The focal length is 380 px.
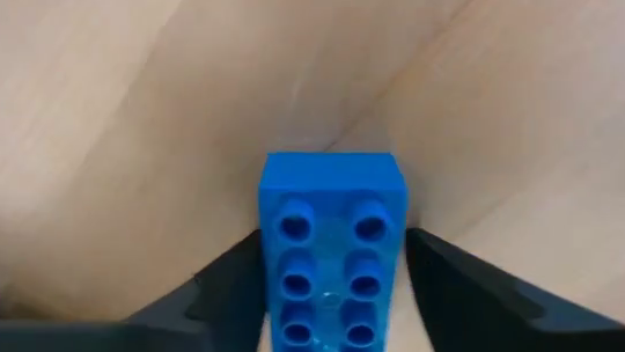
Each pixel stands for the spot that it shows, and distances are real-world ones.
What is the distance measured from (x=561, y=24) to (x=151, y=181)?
103mm

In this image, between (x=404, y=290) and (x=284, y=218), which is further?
(x=404, y=290)

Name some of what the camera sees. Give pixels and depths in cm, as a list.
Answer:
- blue brick [329,258]: 8.4 cm

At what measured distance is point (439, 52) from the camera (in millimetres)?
85

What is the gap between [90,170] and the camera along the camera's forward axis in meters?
0.095

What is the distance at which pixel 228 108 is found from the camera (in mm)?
89

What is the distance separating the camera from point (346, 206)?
0.258 feet

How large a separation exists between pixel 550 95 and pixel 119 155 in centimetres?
10.6

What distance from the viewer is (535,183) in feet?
0.330

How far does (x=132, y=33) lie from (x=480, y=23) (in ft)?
0.249

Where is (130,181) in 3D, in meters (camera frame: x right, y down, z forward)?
(-0.048, 0.001, 0.097)

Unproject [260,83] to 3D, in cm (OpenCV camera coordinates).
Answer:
(-1.2, -2.1, 8.7)

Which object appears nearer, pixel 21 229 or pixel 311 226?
pixel 311 226

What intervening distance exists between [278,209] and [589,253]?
9.6 centimetres

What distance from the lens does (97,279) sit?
111 mm

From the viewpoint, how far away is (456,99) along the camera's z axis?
90 mm

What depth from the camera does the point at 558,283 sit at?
0.117 meters
